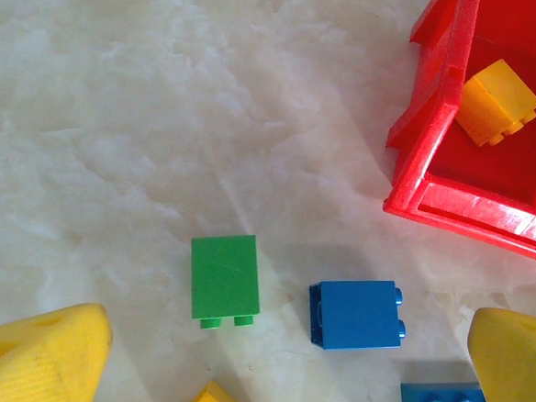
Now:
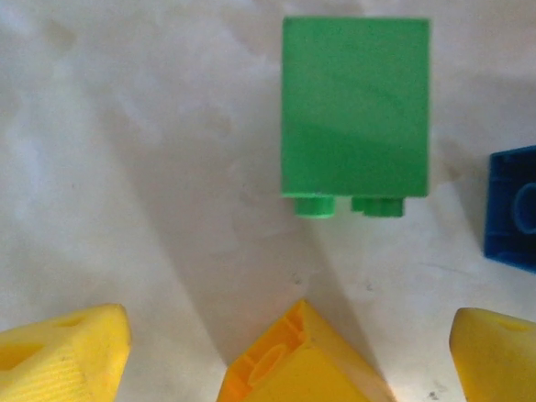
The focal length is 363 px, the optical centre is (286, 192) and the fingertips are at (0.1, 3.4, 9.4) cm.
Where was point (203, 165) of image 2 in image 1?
[153, 304]
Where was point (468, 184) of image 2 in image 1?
[299, 303]
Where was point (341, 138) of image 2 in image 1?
[218, 290]
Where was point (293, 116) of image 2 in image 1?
[196, 281]
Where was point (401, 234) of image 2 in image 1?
[265, 335]
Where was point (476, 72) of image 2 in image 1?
[298, 243]
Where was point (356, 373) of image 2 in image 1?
out of view
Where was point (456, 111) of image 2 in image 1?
[290, 264]
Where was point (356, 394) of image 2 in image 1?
out of view
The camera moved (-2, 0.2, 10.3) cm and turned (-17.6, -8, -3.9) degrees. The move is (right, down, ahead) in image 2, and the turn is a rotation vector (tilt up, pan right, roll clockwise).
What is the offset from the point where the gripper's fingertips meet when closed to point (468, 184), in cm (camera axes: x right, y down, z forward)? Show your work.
In image 1: (299, 303)
Lens distortion: small
Corrected for the turn = (299, 303) rotated by (17.6, 8, 3.9) degrees = (345, 191)
Shift in x = 345 − 468 = -123 px
Pixels from centre = 345 − 286 = 59 px
Depth = (focal length × move right − pixels from centre × move ahead) / shift = (363 × (-2) − 59 × 10.3) / (-123) = (-726 − 607.7) / (-123) = -1333.7 / (-123) = 10.8 cm
Right of the camera = (x − centre x) × depth / focal length = (468 − 286) × 10.8 / 363 = 5.4 cm
Down from the camera = (y − centre y) × depth / focal length = (184 − 192) × 10.8 / 363 = -0.2 cm
Offset = (right, down, depth) − fingertips = (5.4, -0.2, 10.8) − (0.1, 3.4, 9.4) = (5.3, -3.6, 1.4) cm
Is that point where the fingertips would close? no
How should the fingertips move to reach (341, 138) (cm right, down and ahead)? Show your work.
In image 1: (218, 290)
Lens distortion: small
Corrected for the turn = (218, 290) rotated by (17.6, 8, 3.9) degrees = (269, 173)
Shift in x = 269 − 341 = -72 px
Pixels from centre = 269 − 286 = -17 px
Depth = (focal length × move right − pixels from centre × move ahead) / shift = (363 × (-2) − (-17) × 10.3) / (-72) = (-726 − (-175.1)) / (-72) = -550.9 / (-72) = 7.7 cm
Right of the camera = (x − centre x) × depth / focal length = (341 − 286) × 7.7 / 363 = 1.2 cm
Down from the camera = (y − centre y) × depth / focal length = (138 − 192) × 7.7 / 363 = -1.1 cm
Offset = (right, down, depth) − fingertips = (1.2, -1.1, 7.7) − (0.1, 3.4, 9.4) = (1.1, -4.5, -1.7) cm
Is that point where the fingertips would close? no
